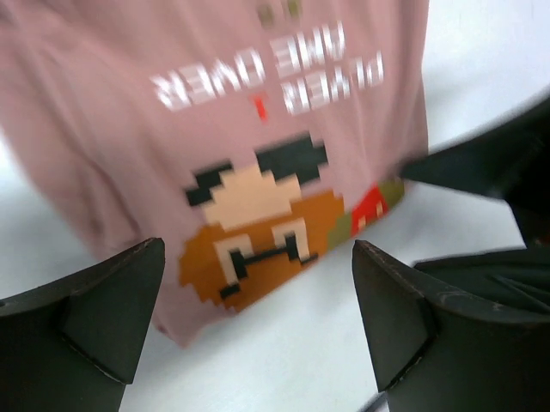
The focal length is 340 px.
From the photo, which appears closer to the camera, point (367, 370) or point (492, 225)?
point (367, 370)

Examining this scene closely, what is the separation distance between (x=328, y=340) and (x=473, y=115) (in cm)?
25.7

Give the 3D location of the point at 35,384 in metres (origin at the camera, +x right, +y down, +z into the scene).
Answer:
(-0.050, 0.038, 0.072)

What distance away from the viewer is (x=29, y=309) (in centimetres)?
7.2

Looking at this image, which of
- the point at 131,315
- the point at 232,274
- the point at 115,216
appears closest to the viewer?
the point at 131,315

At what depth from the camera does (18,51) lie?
0.141 metres

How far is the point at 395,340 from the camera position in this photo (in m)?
0.097

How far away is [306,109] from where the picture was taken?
19.0 centimetres

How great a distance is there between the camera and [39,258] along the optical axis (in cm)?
16.2

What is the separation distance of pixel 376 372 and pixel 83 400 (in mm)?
91

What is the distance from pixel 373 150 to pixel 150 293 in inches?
6.58

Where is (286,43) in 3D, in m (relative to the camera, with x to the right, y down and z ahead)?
(0.010, -0.089, 0.179)

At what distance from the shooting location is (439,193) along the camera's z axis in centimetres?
32.1

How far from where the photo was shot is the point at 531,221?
0.202m

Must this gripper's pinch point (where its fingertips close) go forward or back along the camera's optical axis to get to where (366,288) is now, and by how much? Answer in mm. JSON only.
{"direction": "back", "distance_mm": 22}

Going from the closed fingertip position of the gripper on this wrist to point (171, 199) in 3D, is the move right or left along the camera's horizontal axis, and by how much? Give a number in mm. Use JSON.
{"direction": "left", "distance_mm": 45}

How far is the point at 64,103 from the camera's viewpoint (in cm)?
15.4

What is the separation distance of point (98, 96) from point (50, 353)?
12.2 centimetres

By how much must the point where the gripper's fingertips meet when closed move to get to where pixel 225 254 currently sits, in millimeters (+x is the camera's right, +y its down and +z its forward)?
(-19, 9, 45)

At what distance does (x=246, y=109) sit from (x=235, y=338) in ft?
0.494

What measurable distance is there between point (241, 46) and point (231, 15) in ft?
0.049

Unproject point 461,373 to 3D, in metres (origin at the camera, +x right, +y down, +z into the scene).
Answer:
(0.038, 0.032, 0.065)

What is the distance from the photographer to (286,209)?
0.650 ft

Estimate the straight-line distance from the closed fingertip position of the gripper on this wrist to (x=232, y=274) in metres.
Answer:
0.057

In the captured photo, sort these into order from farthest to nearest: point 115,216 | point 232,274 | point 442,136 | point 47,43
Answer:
point 442,136, point 232,274, point 115,216, point 47,43

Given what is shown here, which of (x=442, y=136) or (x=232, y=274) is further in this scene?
(x=442, y=136)

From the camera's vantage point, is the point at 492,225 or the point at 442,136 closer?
the point at 442,136
